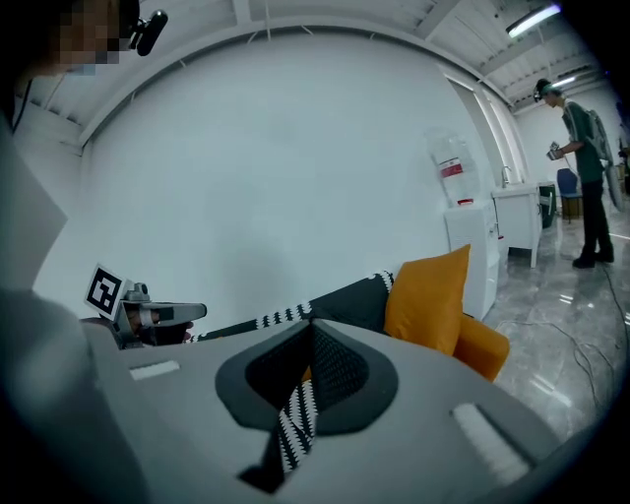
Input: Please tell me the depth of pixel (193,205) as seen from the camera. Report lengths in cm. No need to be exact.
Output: Around 68cm.
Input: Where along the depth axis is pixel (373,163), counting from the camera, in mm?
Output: 805mm from the camera.
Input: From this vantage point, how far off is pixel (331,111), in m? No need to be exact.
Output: Its depth is about 0.74m.
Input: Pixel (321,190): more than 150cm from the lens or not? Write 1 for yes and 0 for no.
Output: 0
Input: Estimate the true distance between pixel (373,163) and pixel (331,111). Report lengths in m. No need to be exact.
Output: That's roughly 0.43m.
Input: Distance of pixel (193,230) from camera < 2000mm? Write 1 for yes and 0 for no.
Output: 1
